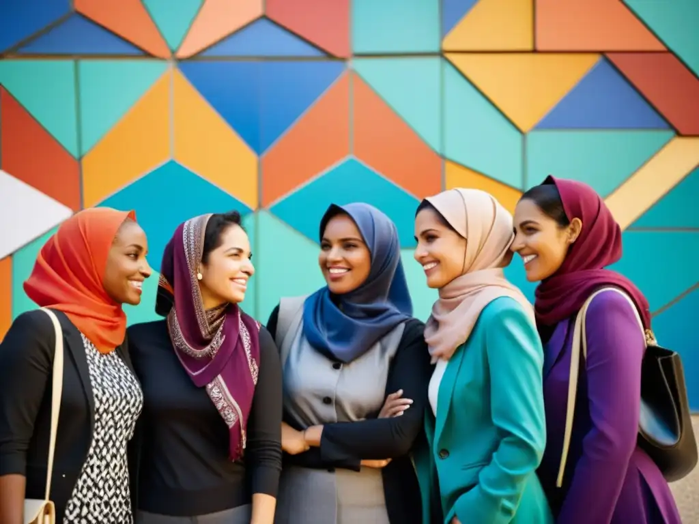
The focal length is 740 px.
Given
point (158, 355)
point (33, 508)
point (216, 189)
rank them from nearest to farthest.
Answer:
point (33, 508), point (158, 355), point (216, 189)

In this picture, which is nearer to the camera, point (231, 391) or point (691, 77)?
point (231, 391)

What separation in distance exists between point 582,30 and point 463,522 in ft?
9.95

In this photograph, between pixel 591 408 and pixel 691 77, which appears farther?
pixel 691 77

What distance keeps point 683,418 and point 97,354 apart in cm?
187

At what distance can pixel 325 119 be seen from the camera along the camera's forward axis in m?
4.15

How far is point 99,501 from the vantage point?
226 centimetres

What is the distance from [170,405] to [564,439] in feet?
4.17

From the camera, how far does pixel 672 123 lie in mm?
4219

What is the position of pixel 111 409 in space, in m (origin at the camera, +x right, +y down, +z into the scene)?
(-0.73, 0.45, 2.27)

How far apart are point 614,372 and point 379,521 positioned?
2.98ft

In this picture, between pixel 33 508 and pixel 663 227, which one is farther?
pixel 663 227

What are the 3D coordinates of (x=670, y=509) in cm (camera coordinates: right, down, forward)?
(103, 79, 237)

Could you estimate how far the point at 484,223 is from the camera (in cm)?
258

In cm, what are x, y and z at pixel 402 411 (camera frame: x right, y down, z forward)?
(17, 49, 244)

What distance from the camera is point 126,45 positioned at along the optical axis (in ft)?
13.6

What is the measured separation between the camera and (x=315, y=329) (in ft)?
8.73

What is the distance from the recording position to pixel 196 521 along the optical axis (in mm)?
2332

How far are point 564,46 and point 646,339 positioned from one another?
2336 mm

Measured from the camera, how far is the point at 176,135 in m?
4.13

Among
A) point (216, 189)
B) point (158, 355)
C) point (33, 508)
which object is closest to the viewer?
point (33, 508)

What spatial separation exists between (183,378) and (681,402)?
5.27 ft

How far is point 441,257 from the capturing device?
2547 millimetres
